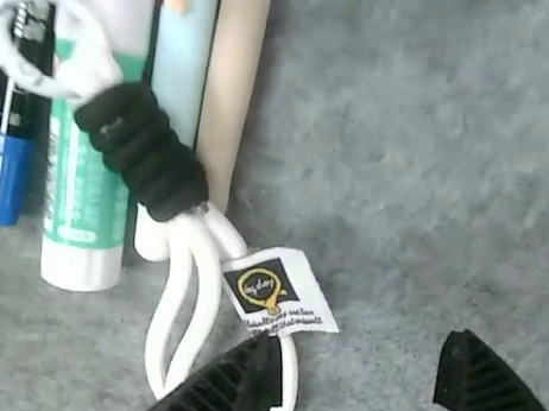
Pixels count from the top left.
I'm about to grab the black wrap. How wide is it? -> ~1.5 cm
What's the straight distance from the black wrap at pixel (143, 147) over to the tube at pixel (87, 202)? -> ~2.7 cm
